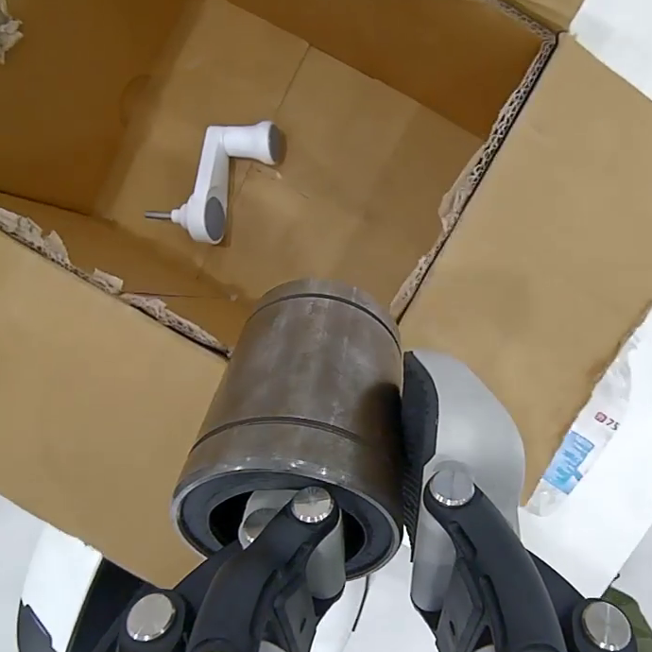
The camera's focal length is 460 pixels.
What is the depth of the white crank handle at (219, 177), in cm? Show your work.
True span ≈ 10.6 cm
Edges: (183, 228), (260, 121)
Apparent span = √((260 − 183)² + (228 − 121)²) = 132 px
Distance from the camera = focal length × true span / apparent span = 460 × 10.6 / 132 = 36.9 cm
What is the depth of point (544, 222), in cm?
22.6
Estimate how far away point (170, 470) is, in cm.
25.5
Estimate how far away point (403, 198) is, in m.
0.381
